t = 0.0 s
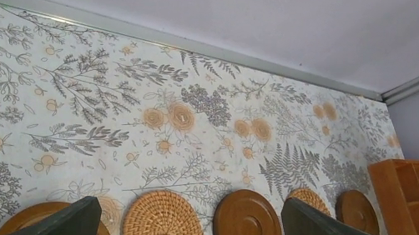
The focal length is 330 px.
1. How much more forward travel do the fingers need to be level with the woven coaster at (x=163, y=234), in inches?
About 3.5 in
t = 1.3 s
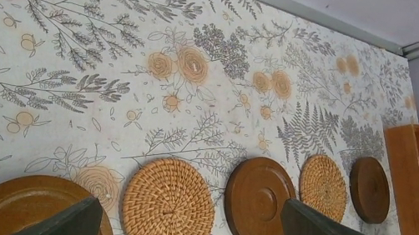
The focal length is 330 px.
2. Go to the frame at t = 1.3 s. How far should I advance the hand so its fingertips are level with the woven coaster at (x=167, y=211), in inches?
About 3.0 in
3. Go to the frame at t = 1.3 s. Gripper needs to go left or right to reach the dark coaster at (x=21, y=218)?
Left
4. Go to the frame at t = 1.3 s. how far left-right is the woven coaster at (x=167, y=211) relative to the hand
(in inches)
1.0 in left
